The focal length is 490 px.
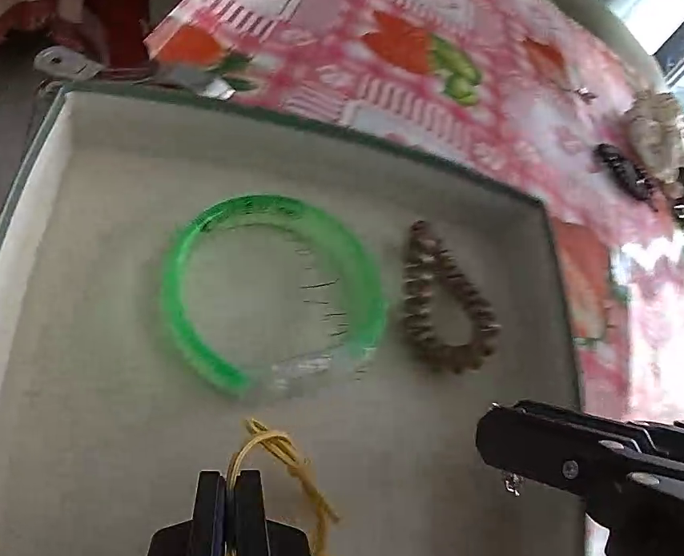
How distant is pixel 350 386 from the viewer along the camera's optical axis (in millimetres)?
171

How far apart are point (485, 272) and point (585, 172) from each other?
169 millimetres

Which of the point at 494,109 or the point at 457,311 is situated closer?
the point at 457,311

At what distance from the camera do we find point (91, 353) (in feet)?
0.472

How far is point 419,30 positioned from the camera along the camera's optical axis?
32.6 cm

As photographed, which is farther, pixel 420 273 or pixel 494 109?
pixel 494 109

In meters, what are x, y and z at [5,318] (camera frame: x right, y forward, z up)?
(-0.104, 0.128, -0.010)

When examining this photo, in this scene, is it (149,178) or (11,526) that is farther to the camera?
(149,178)

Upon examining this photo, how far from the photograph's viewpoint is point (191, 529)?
87 millimetres

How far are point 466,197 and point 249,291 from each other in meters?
0.107

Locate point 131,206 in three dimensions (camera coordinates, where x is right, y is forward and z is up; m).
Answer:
(-0.078, 0.174, 0.029)

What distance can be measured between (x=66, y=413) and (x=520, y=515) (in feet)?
0.573

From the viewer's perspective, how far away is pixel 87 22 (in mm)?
704

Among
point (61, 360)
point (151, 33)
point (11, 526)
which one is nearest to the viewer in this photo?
point (11, 526)

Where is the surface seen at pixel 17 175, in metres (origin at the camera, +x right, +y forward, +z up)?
(-0.099, 0.129, 0.036)

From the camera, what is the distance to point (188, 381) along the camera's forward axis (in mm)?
151

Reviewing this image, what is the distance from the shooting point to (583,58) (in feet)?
1.498

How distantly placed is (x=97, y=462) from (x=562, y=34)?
1.895 ft

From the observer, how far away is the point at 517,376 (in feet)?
0.672

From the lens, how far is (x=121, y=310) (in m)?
0.154

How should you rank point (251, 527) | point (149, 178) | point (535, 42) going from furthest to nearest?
point (535, 42)
point (149, 178)
point (251, 527)

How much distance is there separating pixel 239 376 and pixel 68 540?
0.074 metres

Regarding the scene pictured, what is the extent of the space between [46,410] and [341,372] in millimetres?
100
